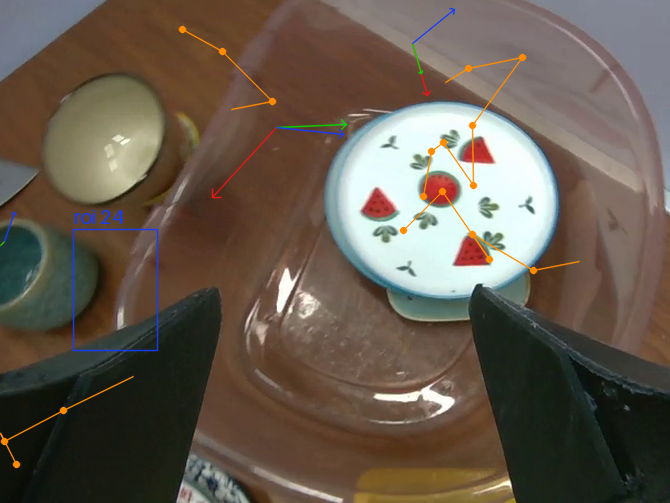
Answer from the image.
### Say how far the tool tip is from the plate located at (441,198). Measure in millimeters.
296 mm

